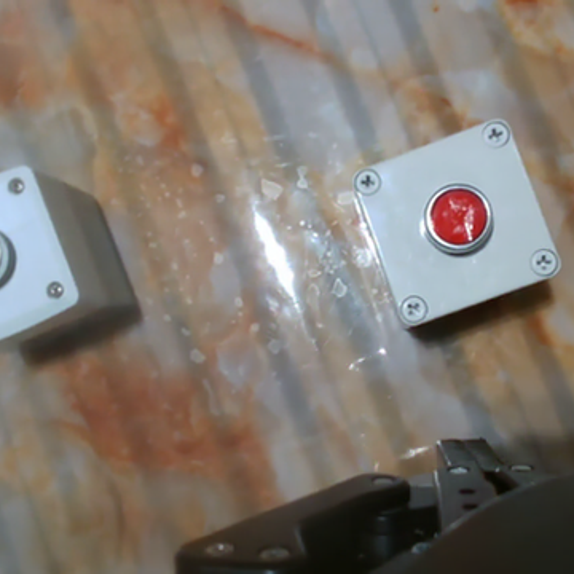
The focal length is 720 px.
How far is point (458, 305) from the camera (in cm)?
31.5
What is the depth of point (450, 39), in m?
0.41
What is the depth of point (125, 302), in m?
0.40
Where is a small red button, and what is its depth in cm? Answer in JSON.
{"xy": [458, 214], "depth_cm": 30.4}
